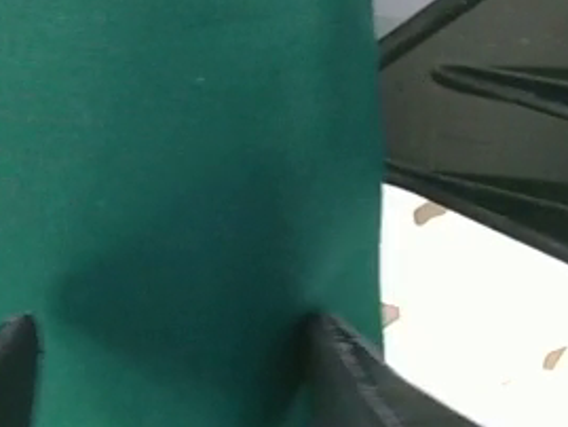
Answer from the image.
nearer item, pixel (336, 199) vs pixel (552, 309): pixel (336, 199)
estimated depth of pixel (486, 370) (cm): 24.6
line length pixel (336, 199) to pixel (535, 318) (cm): 11.3
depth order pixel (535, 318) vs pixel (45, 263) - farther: pixel (535, 318)
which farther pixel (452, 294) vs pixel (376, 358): pixel (452, 294)
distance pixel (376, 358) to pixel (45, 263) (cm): 6.8
